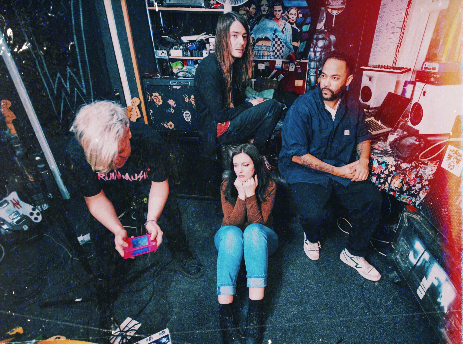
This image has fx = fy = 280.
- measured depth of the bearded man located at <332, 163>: 1.62 metres.
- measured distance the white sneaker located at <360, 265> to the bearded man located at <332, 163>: 0.60 metres.
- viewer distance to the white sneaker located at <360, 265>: 1.56 metres.
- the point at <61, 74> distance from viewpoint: 1.48 metres.
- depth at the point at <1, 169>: 1.53 metres.
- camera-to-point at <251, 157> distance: 1.41 metres.
